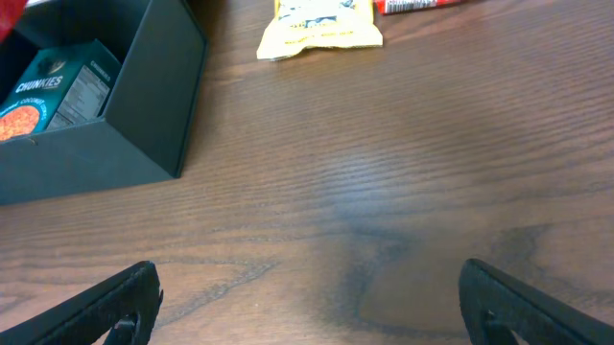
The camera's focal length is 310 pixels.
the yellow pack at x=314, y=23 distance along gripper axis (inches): 9.2
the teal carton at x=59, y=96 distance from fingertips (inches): 12.3
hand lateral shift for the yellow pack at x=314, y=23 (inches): 0.3 to the right
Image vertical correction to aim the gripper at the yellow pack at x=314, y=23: up
